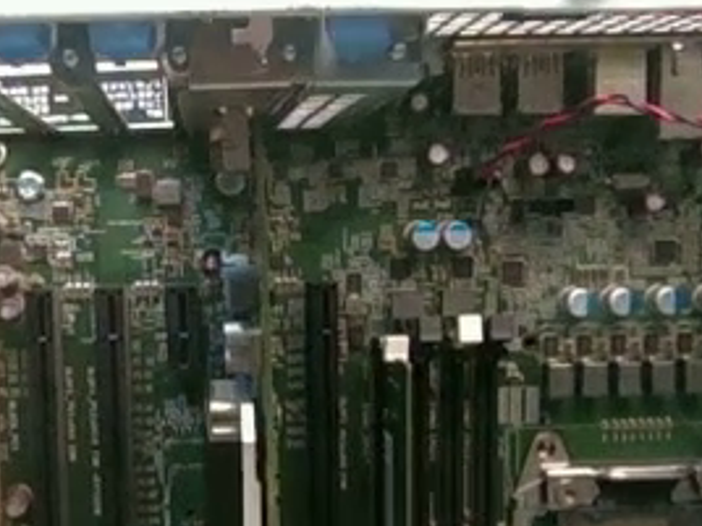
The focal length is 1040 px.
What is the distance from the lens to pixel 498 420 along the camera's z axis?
1.038 ft

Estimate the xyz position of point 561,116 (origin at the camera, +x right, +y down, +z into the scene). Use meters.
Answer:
(0.054, -0.038, 0.284)

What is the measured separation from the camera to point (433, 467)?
1.022ft

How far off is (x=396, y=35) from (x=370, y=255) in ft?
0.393

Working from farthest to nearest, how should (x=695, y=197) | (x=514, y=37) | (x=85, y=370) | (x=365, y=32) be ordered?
(x=695, y=197) → (x=85, y=370) → (x=514, y=37) → (x=365, y=32)

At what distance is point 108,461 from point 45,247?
0.219ft

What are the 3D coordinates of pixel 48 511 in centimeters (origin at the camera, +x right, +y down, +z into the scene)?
(-9.0, 7.4, 29.5)

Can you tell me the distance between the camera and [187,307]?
298 mm

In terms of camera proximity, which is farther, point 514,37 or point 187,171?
point 187,171

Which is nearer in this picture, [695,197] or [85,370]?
[85,370]

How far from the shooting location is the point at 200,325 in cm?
30.0

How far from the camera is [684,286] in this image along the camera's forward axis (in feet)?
1.059

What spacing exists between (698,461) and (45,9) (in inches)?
9.87

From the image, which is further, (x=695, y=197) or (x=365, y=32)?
(x=695, y=197)

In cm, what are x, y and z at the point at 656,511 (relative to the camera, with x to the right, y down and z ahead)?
(9.1, 7.6, 32.4)

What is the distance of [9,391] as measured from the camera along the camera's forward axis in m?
0.295

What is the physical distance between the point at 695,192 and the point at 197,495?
17.4cm

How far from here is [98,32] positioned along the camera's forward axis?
17.7cm

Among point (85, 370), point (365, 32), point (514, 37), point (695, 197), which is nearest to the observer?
point (365, 32)

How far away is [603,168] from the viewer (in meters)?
0.318

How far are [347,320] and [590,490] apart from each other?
9.0 centimetres

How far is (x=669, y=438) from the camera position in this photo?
0.325 meters
